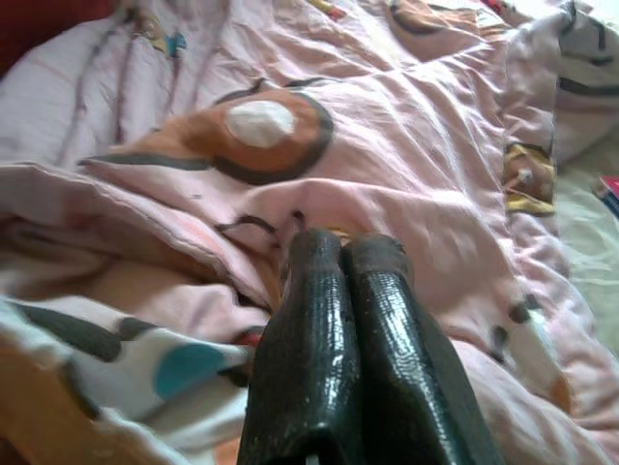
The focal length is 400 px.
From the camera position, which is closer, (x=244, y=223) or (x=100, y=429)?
(x=100, y=429)

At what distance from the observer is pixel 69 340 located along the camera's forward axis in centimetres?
13.7

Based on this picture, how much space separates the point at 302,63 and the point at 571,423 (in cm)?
43.5

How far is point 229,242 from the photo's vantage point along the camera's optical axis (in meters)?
0.225

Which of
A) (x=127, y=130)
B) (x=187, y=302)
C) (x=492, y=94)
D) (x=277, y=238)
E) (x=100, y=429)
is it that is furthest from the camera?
(x=492, y=94)

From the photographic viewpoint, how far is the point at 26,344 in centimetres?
11.9

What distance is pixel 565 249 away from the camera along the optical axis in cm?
31.1

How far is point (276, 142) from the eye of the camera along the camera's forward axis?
0.253 metres

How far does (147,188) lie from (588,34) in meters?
0.422

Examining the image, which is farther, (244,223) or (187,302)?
(244,223)

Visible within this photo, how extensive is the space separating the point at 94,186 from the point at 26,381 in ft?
0.259

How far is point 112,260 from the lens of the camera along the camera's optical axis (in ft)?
0.640

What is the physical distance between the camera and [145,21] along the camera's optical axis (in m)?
0.462

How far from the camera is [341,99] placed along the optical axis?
0.287 metres

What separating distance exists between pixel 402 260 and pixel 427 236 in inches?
5.76

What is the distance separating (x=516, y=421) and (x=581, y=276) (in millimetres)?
162

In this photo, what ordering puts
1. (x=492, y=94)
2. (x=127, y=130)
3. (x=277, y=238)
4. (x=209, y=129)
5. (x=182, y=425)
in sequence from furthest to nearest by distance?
1. (x=492, y=94)
2. (x=127, y=130)
3. (x=209, y=129)
4. (x=277, y=238)
5. (x=182, y=425)

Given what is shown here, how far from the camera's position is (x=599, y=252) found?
0.313 m

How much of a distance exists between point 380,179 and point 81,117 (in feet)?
0.793

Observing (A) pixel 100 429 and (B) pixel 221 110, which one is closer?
(A) pixel 100 429

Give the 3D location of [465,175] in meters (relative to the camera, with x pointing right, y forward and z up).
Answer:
(0.120, 0.310, 0.044)

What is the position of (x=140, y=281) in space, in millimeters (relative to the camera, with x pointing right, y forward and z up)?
(-81, 183, -23)

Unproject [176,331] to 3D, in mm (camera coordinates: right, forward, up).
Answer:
(-56, 158, -40)
